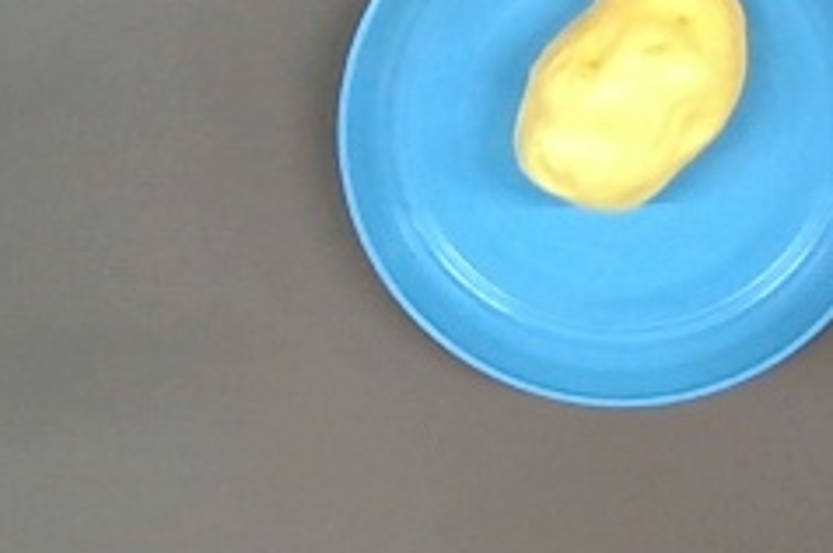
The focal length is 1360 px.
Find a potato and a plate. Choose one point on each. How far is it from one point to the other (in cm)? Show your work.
Potato: at (635, 85), depth ≈ 44.1 cm
Plate: at (813, 246), depth ≈ 50.1 cm
Difference across the image ≈ 8.6 cm
Depth difference = 50.1 - 44.1 = 6.0 cm
Straight-line distance = √(difference across the image² + depth difference²) = √(8.6² + 6.0²) = 10.5 cm
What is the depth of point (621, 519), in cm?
54.9
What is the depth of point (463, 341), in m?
0.509
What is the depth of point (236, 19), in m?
0.486
